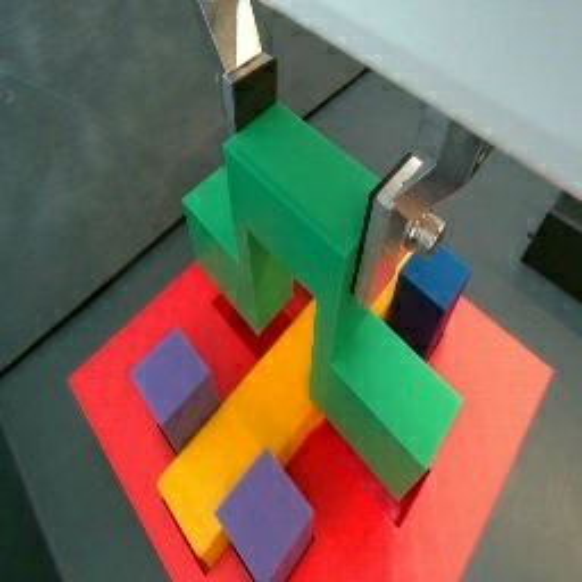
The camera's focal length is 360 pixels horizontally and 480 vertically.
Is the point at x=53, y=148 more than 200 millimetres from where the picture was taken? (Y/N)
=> Y
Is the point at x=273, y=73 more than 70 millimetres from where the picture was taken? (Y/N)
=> Y
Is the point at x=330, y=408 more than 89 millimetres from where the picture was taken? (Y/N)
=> Y
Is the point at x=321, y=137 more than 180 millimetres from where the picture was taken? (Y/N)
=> N
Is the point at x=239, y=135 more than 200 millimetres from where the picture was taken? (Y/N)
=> N
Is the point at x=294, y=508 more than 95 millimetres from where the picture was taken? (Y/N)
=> Y
